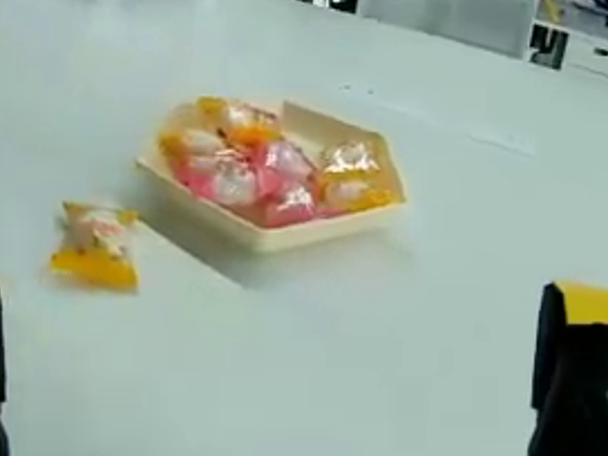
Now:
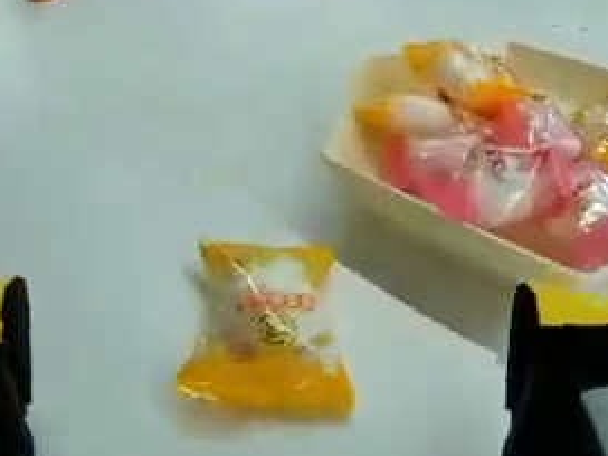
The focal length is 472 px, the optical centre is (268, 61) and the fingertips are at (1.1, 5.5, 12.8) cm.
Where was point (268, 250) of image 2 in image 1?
[101, 208]
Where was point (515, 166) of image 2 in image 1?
[238, 173]
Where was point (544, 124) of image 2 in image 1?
[280, 154]
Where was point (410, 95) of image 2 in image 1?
[197, 130]
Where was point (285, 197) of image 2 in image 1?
[115, 185]
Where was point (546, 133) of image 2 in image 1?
[279, 160]
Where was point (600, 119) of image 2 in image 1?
[331, 156]
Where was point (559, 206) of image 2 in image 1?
[269, 198]
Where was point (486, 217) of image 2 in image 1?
[219, 198]
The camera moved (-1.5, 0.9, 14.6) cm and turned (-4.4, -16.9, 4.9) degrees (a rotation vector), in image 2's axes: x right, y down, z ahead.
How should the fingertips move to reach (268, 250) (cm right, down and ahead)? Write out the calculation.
Match in image 1: (101, 208)
Lens distortion: too large to triangulate
Estimated depth ≈ 15.8 cm
Right of the camera ≈ 0.0 cm
Down from the camera ≈ 6.7 cm
From the fingertips = (right, down, depth) - fingertips = (0.0, 6.7, 15.8) - (1.1, 5.5, 12.8) = (-1.1, 1.2, 3.0) cm
Would closing now pinch that exact spot? no
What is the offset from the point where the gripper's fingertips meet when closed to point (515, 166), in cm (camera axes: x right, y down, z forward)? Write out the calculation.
Match in image 1: (238, 173)
Lens distortion: too large to triangulate
Estimated depth ≈ 15.4 cm
Right of the camera ≈ 9.1 cm
Down from the camera ≈ 3.9 cm
From the fingertips = (right, down, depth) - fingertips = (9.1, 3.9, 15.4) - (1.1, 5.5, 12.8) = (8.0, -1.6, 2.6) cm
Would closing now pinch that exact spot? no
